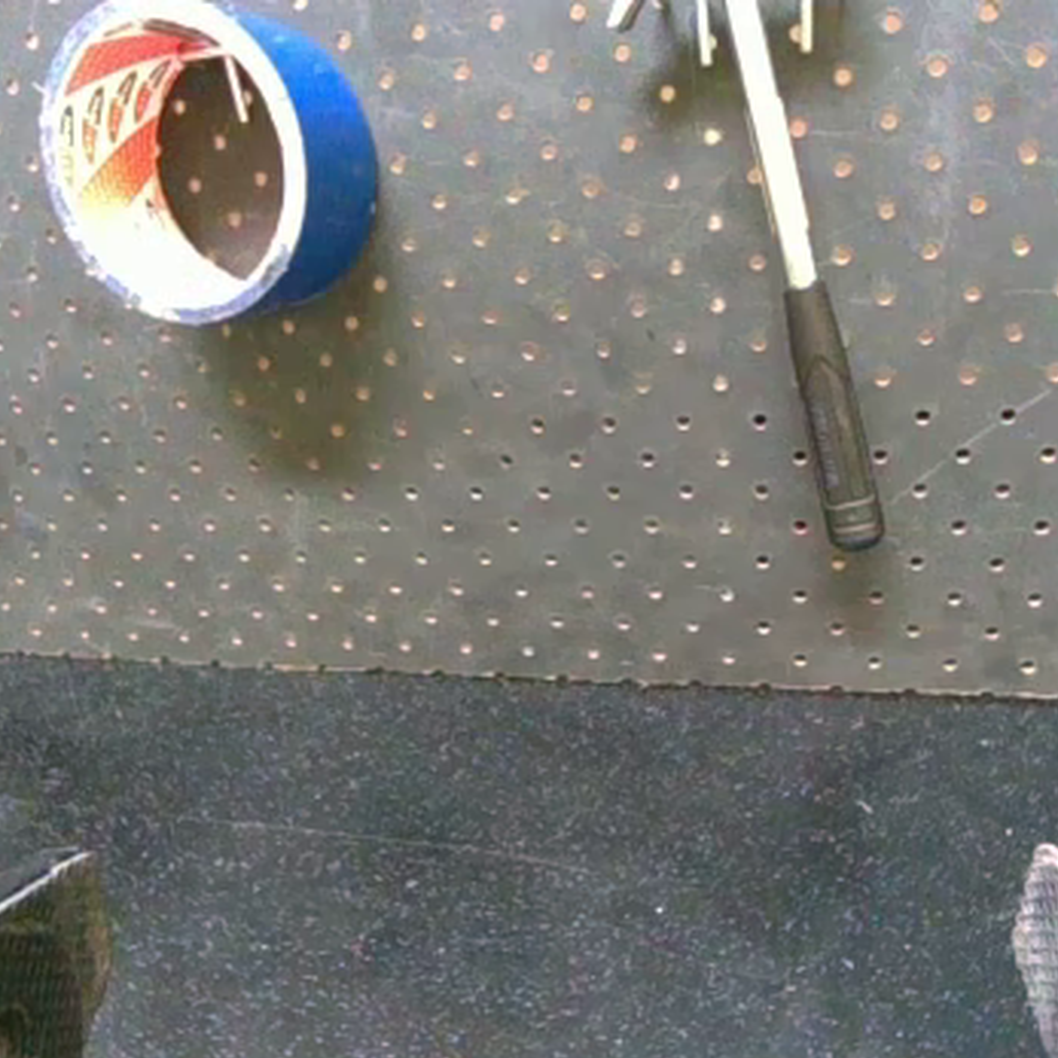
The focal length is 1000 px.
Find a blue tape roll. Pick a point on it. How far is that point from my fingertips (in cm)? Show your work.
Where the fingertips would meet: pixel (568, 865), depth ≈ 9.9 cm
Blue tape roll: pixel (99, 65), depth ≈ 29.5 cm
Forward = object depth − fingertip depth = 29.5 − 9.9 = 19.6 cm
Right of the fingertips ≈ -13.9 cm
Down from the fingertips ≈ -17.7 cm
Straight-line distance = √(forward² + right² + down²) = √(19.6² + (-13.9)² + (-17.7)²) = 29.8 cm
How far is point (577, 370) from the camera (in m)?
0.34
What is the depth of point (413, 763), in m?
0.36
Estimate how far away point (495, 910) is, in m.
0.30
